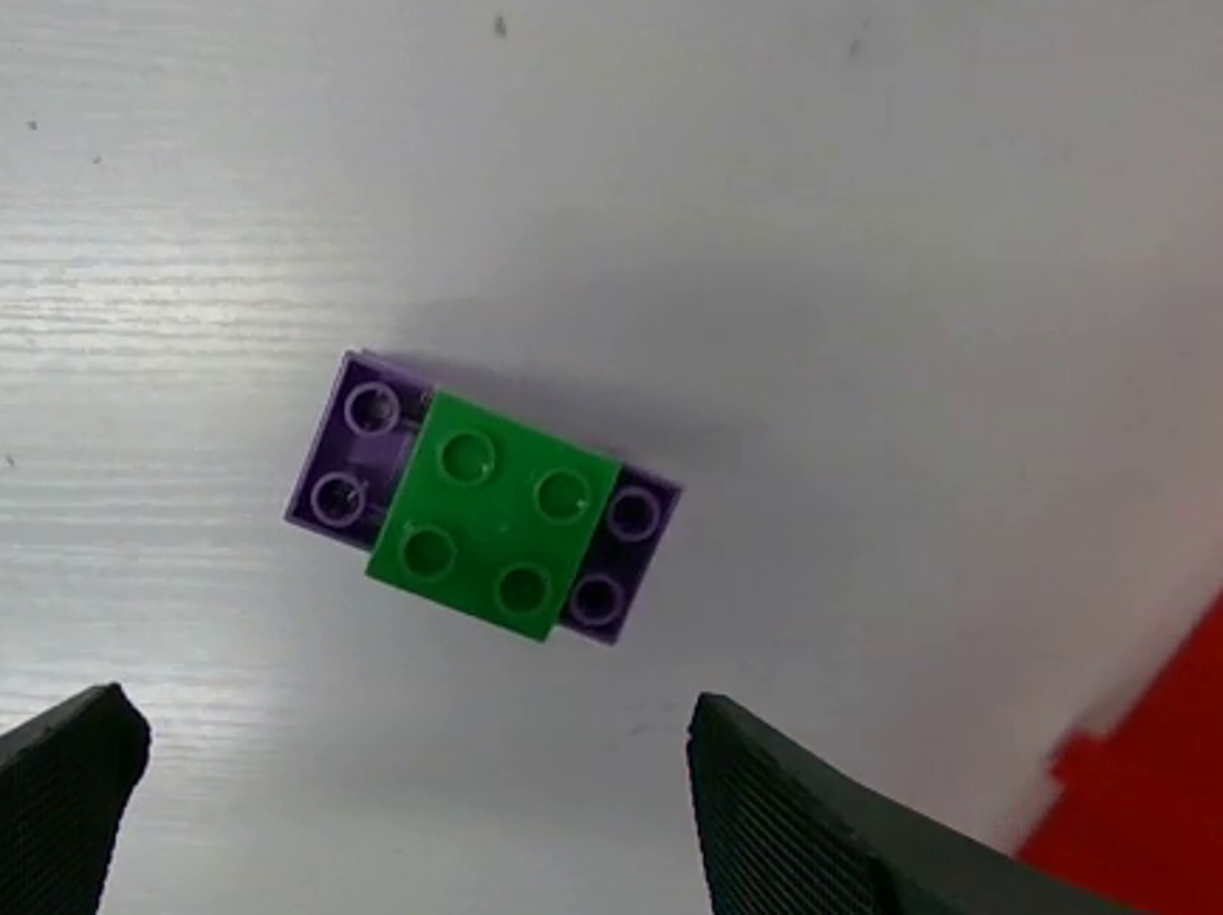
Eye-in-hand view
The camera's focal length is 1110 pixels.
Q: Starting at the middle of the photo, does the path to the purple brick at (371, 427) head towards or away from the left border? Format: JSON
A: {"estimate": "towards"}
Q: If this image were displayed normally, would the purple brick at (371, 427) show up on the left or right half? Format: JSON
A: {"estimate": "left"}
